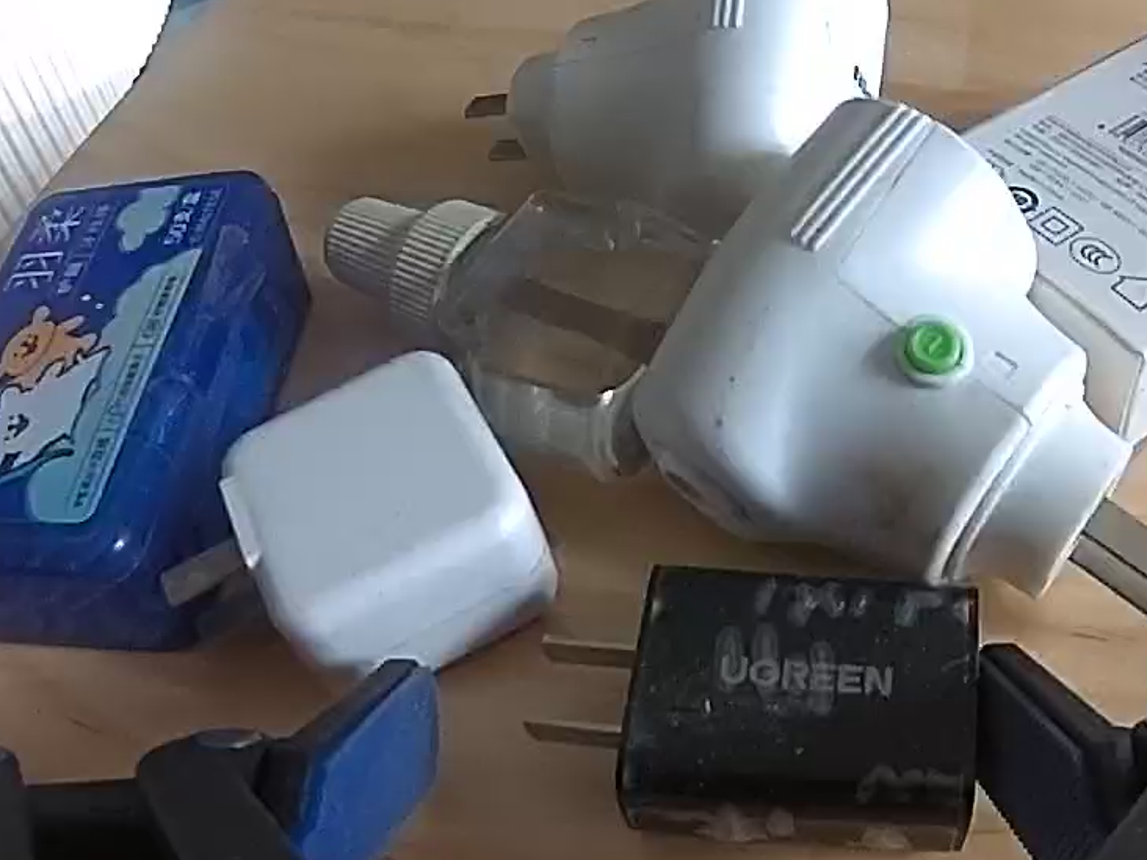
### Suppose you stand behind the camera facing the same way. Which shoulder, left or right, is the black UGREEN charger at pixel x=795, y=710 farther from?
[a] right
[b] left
b

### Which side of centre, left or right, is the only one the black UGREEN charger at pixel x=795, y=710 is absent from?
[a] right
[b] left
b

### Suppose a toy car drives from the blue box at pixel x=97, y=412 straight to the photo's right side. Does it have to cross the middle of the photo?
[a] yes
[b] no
a

